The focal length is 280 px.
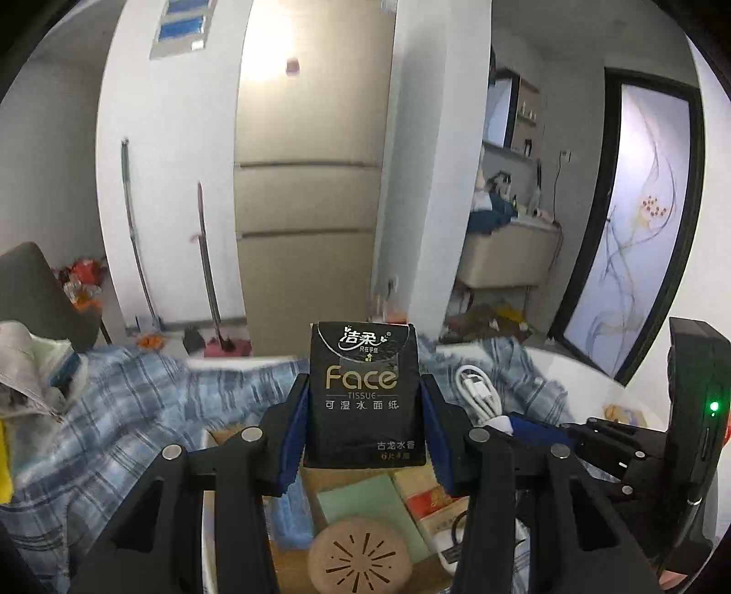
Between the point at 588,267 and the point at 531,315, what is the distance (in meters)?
0.647

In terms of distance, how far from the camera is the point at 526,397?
29.3 cm

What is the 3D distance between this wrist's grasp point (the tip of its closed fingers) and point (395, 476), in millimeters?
149

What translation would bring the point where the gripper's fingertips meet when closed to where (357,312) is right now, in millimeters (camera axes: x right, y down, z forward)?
(-36, -16, 1077)

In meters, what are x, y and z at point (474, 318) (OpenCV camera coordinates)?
(0.803, 0.073, 1.964)

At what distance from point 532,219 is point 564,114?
0.943 metres

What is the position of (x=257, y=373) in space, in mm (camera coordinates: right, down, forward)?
(-138, 83, 334)

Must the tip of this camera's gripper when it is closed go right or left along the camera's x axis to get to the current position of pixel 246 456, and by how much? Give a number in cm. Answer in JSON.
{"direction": "left", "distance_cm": 3.2}

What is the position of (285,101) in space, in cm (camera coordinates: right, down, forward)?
(-25.7, -66.8, 69.8)

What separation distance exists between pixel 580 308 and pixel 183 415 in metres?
2.164

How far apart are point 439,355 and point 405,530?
26.5 centimetres

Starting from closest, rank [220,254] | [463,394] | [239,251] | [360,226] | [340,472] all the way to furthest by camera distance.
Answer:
[340,472] → [463,394] → [239,251] → [360,226] → [220,254]

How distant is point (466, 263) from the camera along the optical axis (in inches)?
56.16

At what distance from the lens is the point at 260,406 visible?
28.4cm

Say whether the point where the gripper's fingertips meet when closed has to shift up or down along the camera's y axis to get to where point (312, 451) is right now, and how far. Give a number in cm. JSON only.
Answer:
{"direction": "down", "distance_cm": 1.9}

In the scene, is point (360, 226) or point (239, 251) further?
point (360, 226)

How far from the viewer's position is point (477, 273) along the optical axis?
140.3 centimetres

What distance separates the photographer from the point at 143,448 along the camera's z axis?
0.190 metres

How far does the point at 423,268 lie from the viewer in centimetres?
130.5

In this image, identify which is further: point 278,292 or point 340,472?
point 278,292

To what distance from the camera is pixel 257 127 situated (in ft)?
2.362

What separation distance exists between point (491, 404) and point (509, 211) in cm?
122.2

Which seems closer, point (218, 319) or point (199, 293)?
point (218, 319)

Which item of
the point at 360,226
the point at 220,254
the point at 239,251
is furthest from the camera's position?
the point at 220,254

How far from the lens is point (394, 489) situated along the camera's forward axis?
0.215 metres

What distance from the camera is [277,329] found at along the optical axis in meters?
1.130

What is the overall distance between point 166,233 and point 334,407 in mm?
1572
